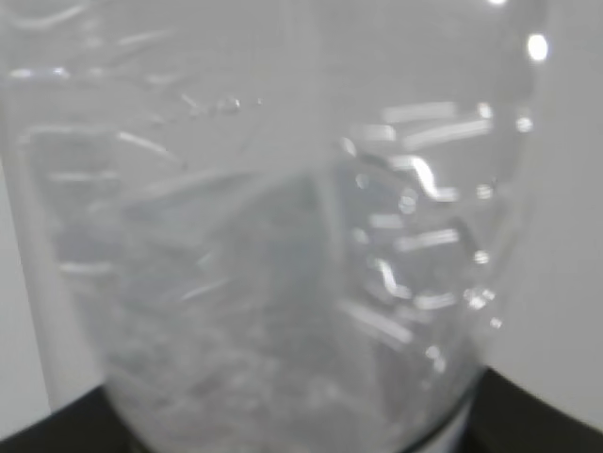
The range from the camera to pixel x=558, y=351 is 242mm.
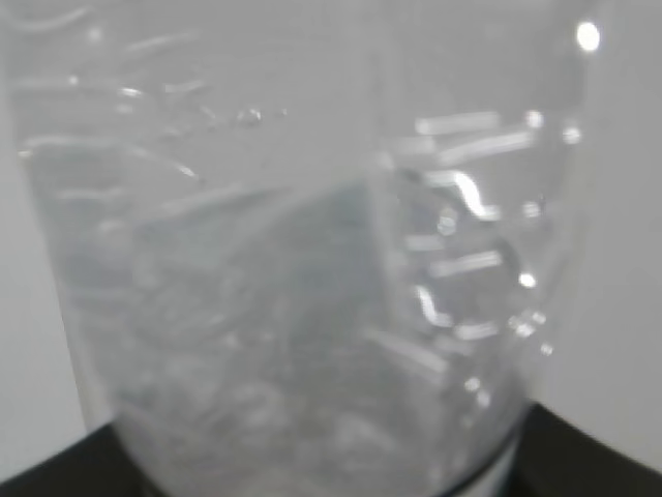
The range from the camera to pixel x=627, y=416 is 302mm.
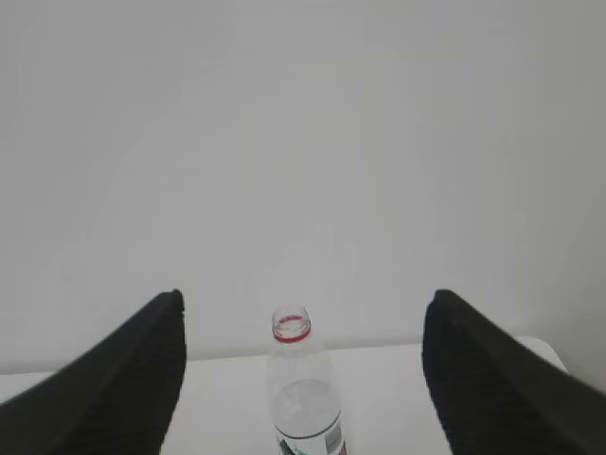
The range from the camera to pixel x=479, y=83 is 417mm.
